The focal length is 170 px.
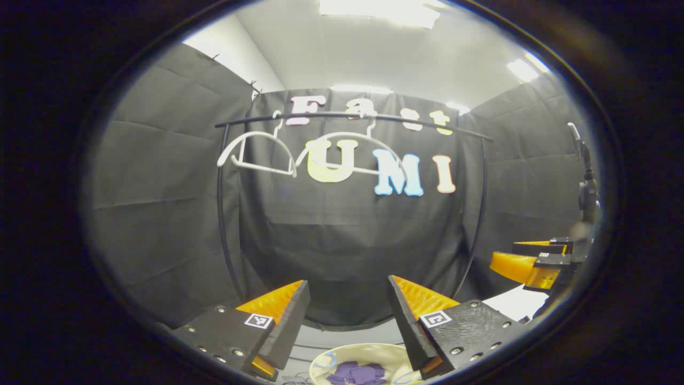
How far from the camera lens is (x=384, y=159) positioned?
3.333 ft

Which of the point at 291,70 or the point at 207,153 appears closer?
the point at 207,153

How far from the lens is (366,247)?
34.34 inches

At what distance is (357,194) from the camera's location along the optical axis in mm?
943

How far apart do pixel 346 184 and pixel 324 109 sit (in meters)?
0.72

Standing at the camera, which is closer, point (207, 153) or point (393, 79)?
point (207, 153)

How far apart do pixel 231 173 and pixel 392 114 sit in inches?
49.73

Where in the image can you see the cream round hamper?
(374, 349)

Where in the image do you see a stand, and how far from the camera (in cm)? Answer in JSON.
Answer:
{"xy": [485, 171], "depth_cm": 41.9}

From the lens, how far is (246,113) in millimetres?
1130

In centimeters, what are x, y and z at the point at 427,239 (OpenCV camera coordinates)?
(54.1, 32.9, 94.0)

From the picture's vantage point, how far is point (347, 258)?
2.826ft

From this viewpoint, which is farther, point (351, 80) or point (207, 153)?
point (351, 80)

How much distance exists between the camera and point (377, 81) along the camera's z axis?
2.32m

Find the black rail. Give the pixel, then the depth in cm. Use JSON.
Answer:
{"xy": [347, 115], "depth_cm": 43.6}

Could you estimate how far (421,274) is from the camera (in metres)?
0.94

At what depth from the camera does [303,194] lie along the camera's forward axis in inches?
37.51

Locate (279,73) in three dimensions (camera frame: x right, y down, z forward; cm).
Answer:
(-110.3, -240.4, 215.7)

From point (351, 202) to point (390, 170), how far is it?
1.085 ft

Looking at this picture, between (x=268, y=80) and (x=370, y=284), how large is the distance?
3068 mm
